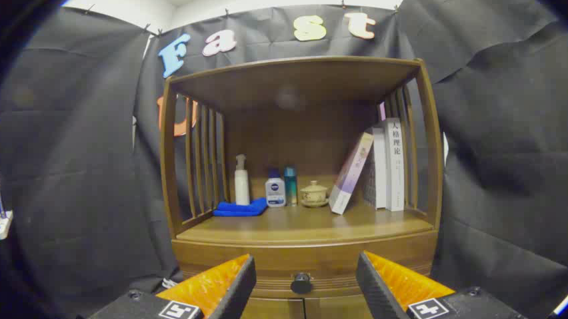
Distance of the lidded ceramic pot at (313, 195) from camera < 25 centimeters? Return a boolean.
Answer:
False
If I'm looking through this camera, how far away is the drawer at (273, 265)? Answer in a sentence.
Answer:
Along the camera's viewing axis, the drawer at (273, 265) is 34.5 centimeters out.
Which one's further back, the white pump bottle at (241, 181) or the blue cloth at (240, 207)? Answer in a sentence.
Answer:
Between the blue cloth at (240, 207) and the white pump bottle at (241, 181), the one that lies farther from the camera is the white pump bottle.
